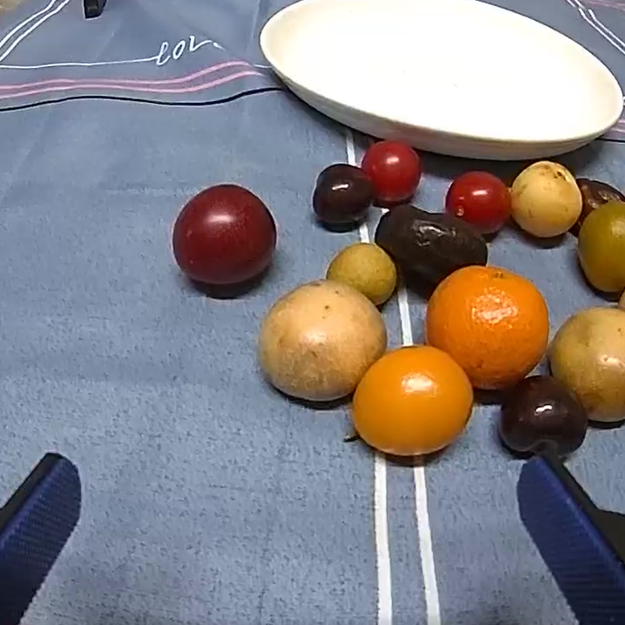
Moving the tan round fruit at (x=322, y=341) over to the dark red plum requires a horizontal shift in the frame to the left.
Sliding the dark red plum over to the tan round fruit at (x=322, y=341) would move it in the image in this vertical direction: down.
